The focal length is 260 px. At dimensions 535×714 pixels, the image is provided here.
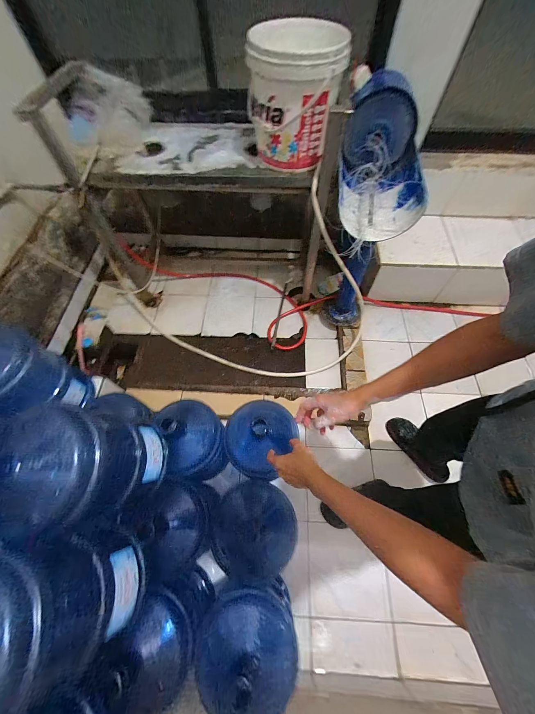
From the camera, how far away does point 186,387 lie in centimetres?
132.9

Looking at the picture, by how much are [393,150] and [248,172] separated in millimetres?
625

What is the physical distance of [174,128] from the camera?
1069 mm

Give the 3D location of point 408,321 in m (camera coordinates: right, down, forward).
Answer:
(0.837, -0.213, 1.563)

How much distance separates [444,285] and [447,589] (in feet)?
5.244

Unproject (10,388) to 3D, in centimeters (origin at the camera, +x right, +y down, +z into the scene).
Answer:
(-79.2, 9.7, 81.3)

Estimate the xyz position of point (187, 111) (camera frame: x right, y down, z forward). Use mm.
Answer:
(-337, -1033, 1108)

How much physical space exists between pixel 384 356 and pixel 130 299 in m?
1.462

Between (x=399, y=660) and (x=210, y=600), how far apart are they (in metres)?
0.713

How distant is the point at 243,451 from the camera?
927 millimetres

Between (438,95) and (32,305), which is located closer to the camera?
(438,95)

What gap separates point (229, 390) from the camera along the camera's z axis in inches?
52.63

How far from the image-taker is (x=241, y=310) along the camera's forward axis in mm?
1638

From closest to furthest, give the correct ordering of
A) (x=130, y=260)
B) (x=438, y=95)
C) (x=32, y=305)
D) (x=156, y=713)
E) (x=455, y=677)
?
(x=156, y=713), (x=455, y=677), (x=438, y=95), (x=32, y=305), (x=130, y=260)

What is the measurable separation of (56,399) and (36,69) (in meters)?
1.238

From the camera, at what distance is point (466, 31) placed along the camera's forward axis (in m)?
0.960

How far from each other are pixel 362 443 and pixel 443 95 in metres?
1.532

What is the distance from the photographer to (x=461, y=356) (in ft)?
1.342

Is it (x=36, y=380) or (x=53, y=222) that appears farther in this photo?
(x=53, y=222)

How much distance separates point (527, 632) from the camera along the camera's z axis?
8.03 inches

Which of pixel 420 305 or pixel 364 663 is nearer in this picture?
pixel 364 663

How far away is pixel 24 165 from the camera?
3.849 feet

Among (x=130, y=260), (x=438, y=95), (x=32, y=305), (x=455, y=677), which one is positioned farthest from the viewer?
(x=130, y=260)
